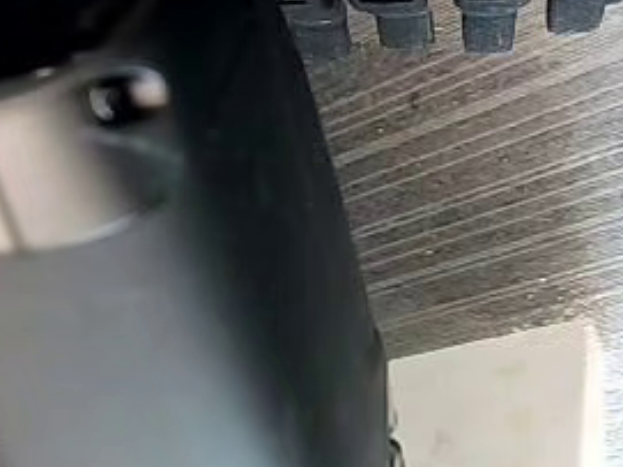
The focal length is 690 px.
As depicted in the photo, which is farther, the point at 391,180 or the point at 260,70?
the point at 391,180

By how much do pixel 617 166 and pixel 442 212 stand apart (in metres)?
0.191

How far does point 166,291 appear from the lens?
0.181 ft

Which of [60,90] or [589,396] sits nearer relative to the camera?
[60,90]

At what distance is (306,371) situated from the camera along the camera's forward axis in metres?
0.069

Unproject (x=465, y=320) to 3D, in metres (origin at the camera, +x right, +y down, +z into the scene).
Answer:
(0.176, 0.100, 0.783)

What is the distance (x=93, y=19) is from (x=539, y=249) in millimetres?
706

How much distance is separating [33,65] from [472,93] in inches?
25.93

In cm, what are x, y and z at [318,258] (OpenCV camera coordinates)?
(0.1, 0.2, 7.2)

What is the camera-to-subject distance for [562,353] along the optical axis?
2.251ft

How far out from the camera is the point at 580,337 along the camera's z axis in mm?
691

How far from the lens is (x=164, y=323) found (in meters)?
0.056

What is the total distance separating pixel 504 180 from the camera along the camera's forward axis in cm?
69.8

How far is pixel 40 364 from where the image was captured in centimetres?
5.6

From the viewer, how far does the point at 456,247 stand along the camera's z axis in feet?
2.465

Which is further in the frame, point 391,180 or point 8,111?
point 391,180

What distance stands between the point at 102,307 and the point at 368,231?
738 mm

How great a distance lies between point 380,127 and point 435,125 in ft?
0.203

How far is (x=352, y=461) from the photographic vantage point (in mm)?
81

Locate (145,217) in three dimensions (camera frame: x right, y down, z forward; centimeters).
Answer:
(-1.1, -0.1, 5.2)
